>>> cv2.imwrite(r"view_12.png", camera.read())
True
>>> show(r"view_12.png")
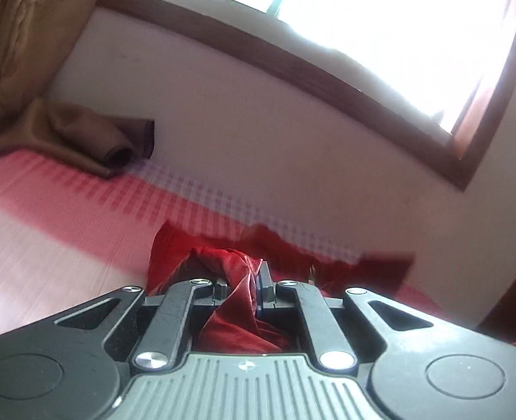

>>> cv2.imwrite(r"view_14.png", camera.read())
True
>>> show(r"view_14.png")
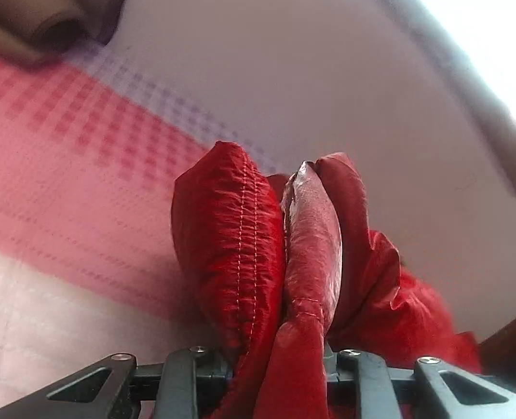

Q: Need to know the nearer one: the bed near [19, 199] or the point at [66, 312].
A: The point at [66, 312]
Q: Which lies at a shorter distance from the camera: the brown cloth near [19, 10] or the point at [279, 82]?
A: The brown cloth near [19, 10]
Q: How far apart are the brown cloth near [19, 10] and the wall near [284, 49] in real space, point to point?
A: 376mm
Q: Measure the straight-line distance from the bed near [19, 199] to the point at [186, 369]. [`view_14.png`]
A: 215mm
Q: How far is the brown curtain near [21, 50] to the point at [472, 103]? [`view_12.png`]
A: 1184mm
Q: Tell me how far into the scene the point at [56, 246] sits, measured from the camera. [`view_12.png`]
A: 395mm
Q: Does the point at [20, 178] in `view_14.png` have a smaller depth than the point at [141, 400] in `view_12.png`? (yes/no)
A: No
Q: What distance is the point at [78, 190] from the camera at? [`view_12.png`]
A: 526mm
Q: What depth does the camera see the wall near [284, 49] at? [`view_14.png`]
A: 519mm
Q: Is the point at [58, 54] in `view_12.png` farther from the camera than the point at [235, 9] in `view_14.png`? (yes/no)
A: Yes
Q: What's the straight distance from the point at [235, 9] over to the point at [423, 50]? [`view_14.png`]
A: 307mm
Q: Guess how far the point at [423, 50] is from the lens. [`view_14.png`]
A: 520mm
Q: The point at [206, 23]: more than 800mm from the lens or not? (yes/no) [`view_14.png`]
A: No
